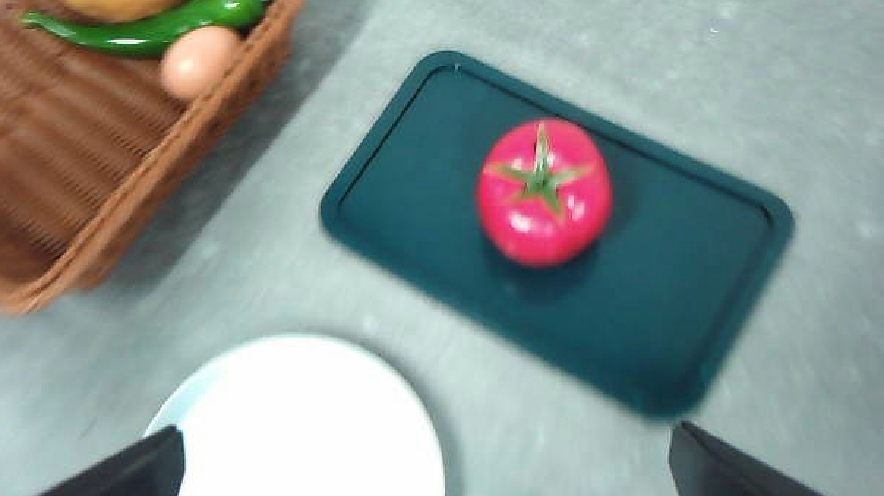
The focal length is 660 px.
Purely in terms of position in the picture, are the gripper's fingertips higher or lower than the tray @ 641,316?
lower
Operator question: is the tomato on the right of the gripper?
yes
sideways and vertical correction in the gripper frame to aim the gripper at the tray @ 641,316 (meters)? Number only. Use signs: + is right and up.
[0.128, -0.088]
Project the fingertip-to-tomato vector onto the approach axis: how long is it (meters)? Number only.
0.249
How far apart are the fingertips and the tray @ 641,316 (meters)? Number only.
0.301
